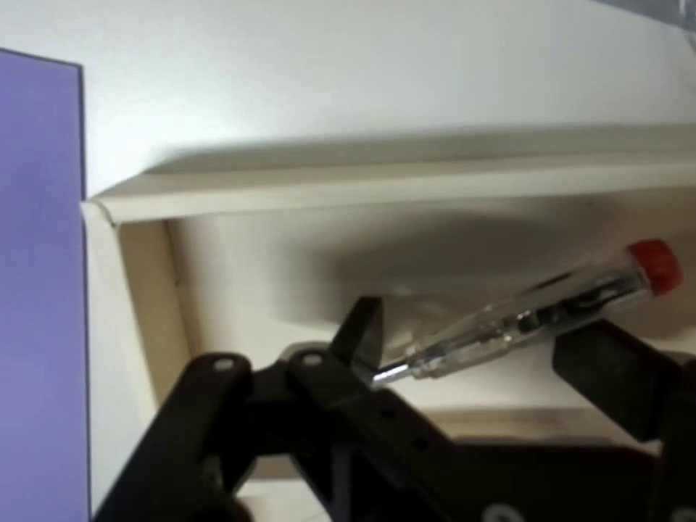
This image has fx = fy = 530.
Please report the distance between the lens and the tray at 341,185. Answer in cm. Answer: 12 cm
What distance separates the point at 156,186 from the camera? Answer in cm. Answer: 13 cm
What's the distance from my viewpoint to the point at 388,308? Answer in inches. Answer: 6 in
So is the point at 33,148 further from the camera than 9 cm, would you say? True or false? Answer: true
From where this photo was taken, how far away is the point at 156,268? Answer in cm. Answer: 15 cm
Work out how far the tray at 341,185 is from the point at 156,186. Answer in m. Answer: 0.05 m
